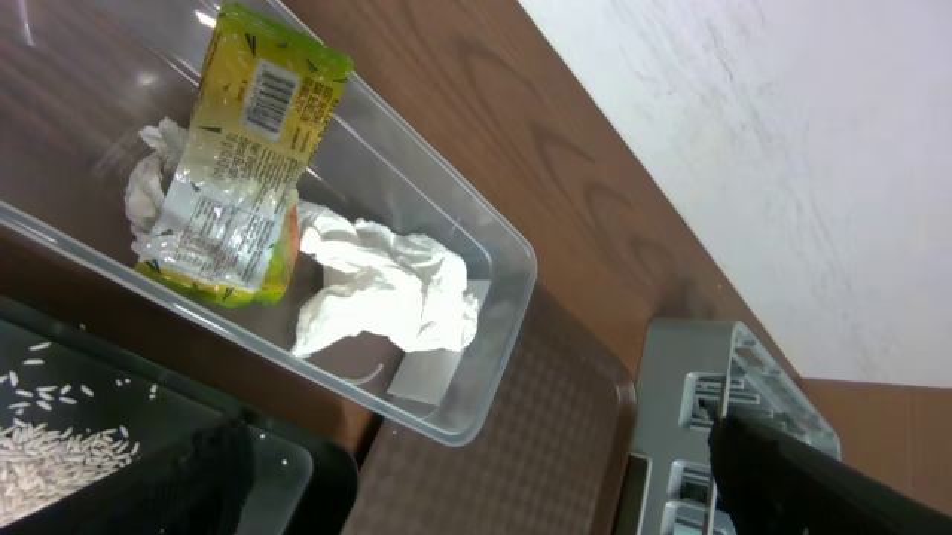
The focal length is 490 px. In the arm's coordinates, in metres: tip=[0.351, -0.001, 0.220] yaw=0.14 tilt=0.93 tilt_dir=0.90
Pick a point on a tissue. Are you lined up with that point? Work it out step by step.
Tissue: pixel (394, 296)
Going straight down, the gripper lands at: (182, 367)
Offset right in the image ≈ 0.095 m
Offset up in the image ≈ 0.041 m
Image right, in the arm's axes = (cos(yaw), sin(yaw)) = (cos(0.14), sin(0.14)) = (0.990, 0.140)
Image up, in the arm's axes = (-sin(yaw), cos(yaw)) = (-0.140, 0.990)
Move = offset right × image right + offset up × image up = 0.095 × (0.990, 0.140) + 0.041 × (-0.140, 0.990) = (0.088, 0.054) m
Target = tip + move = (0.351, -0.001) + (0.088, 0.054) = (0.439, 0.053) m
Distance to move = √(0.088² + 0.054²) = 0.103 m
Lined up (within 0.02 m)? 0.103 ≥ 0.02, so no
